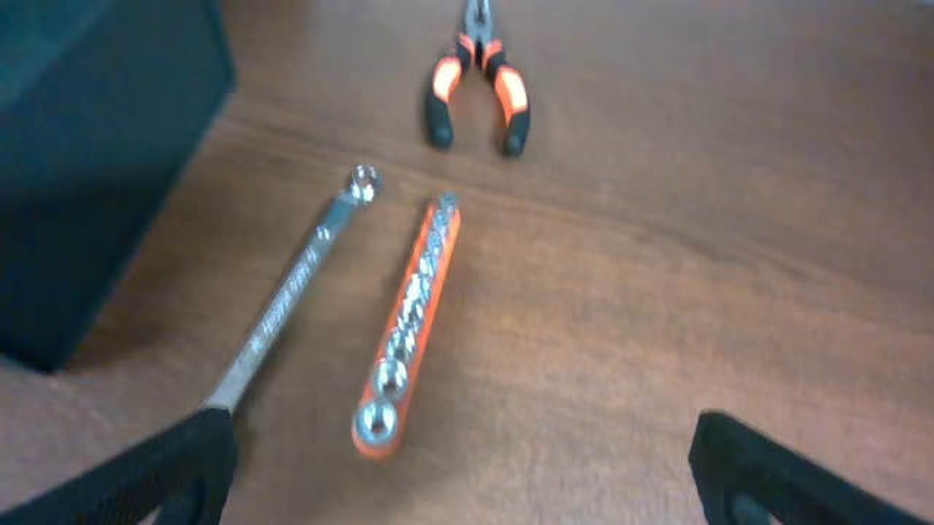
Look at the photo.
(1) Does the silver wrench located at (365, 187) show up to the right of the hand in the frame? True or false?
Solution: False.
(2) Image question: is the silver wrench located at (365, 187) up or down from the pliers located at (477, 45)?
Solution: Down.
(3) Will moving the gripper forward by 23 centimeters overshoot the silver wrench located at (365, 187) at the fingertips? True or false?
Solution: True.
